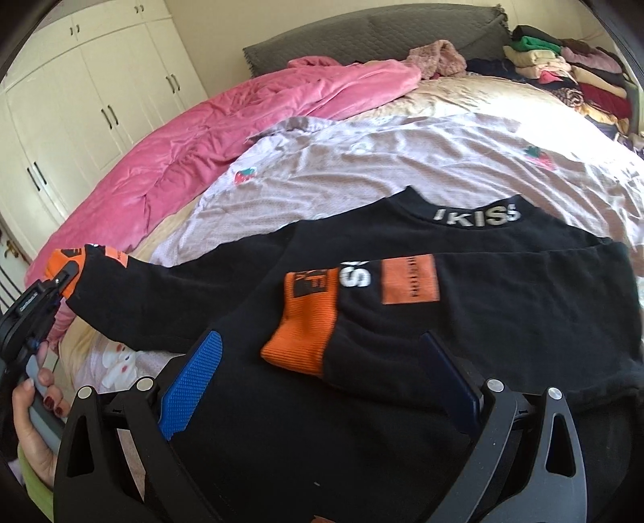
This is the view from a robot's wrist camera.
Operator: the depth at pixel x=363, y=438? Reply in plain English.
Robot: It's about 4.7 inches away.
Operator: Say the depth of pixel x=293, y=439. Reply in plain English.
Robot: Looks like 5.1 inches.
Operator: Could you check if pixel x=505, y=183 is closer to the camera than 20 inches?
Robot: yes
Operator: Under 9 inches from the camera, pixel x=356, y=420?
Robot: yes
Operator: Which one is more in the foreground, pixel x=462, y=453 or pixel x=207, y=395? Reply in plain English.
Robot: The nearer one is pixel x=462, y=453.
